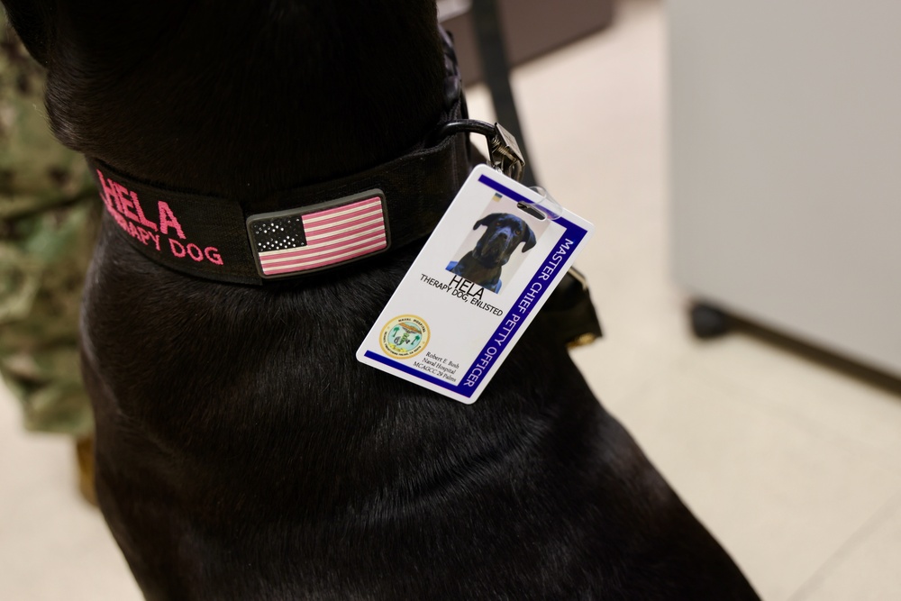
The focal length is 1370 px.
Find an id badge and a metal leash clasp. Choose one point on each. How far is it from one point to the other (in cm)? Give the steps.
Id badge: at (474, 287), depth ≈ 52.6 cm
Metal leash clasp: at (496, 144), depth ≈ 52.8 cm
Gap in the image plane ≈ 5.6 cm
Depth gap = 52.8 - 52.6 = 0.2 cm
Distance = √(gap in the image plane² + depth gap²) = √(5.6² + 0.2²) = 5.6 cm
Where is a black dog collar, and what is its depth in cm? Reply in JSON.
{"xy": [296, 213], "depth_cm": 50.5}
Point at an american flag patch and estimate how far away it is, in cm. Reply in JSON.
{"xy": [319, 235], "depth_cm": 50.7}
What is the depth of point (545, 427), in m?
0.55
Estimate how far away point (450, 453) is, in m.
0.53
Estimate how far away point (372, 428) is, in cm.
52.4
